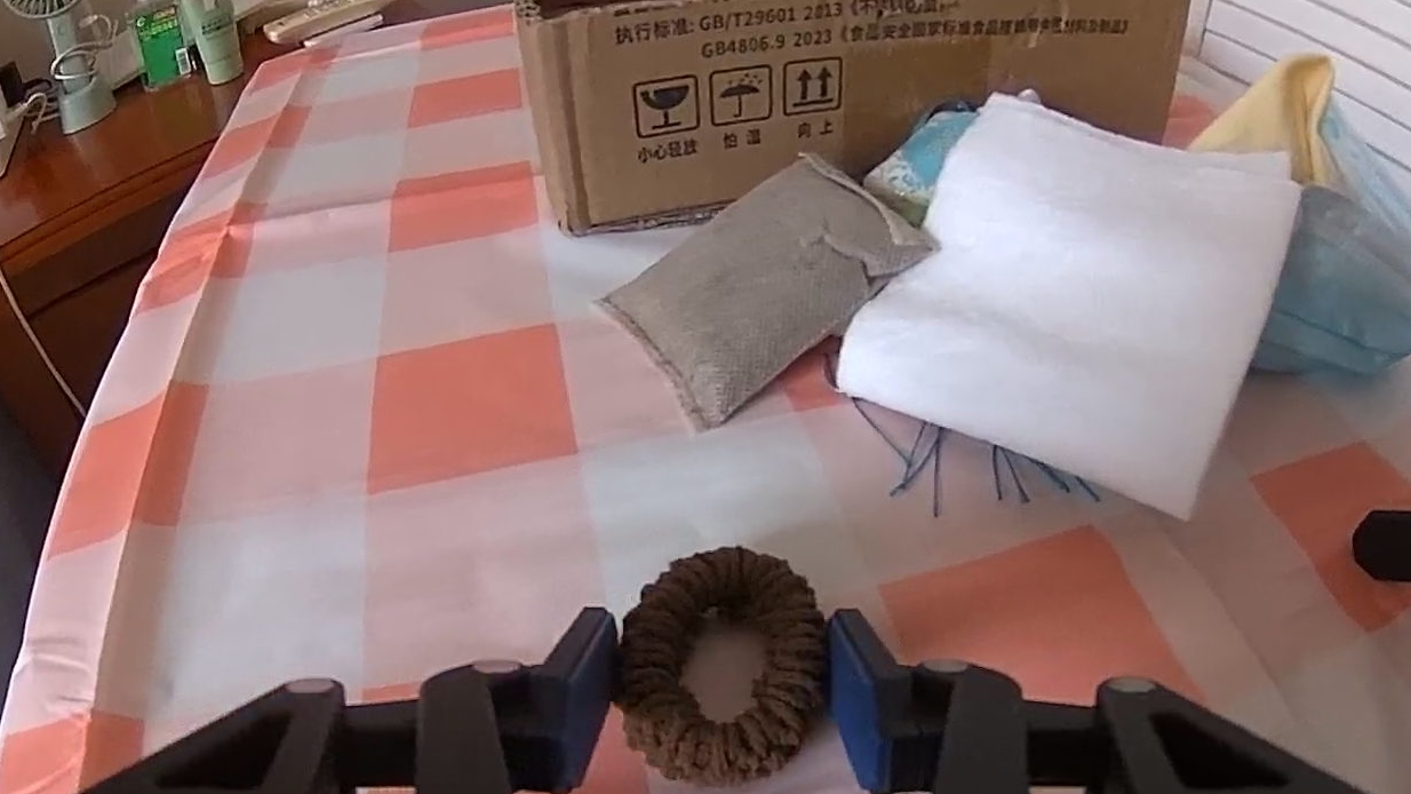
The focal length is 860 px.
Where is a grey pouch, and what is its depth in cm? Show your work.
Position in the image: (780, 269)
Edge pixels: (658, 363), (874, 197)
Size in the image = √((874 - 658)² + (363 - 197)²) = 272 px
True size ≈ 7.7 cm
Depth = focal length · true size / size in the image = 860 · 7.7 / 272 = 24.3 cm
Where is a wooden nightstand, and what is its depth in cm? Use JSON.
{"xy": [76, 217], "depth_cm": 46.0}
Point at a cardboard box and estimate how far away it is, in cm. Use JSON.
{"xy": [698, 37], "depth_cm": 24.1}
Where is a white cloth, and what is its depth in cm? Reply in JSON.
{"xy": [1078, 322], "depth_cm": 19.1}
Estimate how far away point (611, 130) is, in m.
0.256
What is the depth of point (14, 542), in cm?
42.4
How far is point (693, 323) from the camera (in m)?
0.227
